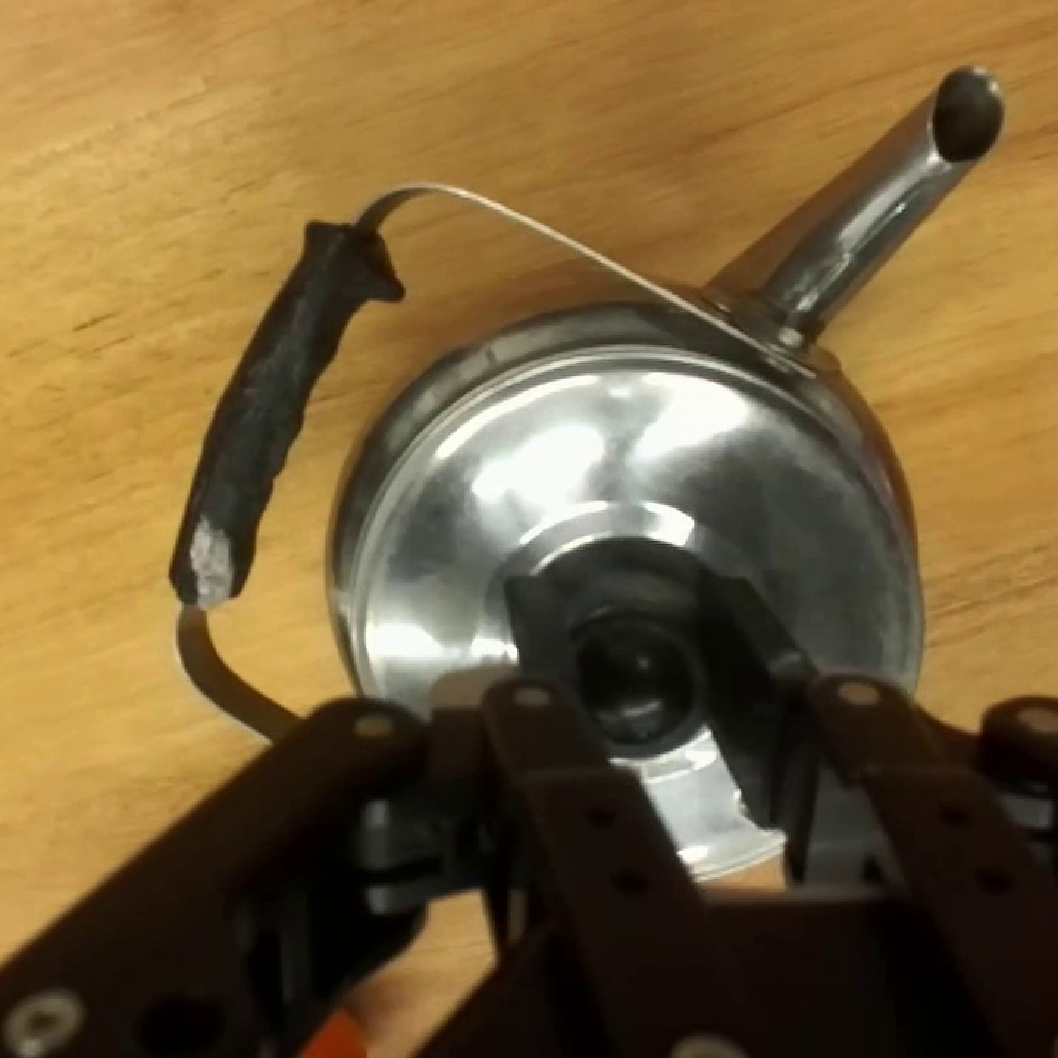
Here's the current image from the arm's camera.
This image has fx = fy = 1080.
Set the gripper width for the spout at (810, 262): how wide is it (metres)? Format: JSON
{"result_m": 0.015}
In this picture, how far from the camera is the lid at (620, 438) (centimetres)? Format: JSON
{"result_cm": 17.3}
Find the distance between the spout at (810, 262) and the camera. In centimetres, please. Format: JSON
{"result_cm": 17.4}
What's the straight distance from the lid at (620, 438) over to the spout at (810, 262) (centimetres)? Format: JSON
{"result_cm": 4.2}
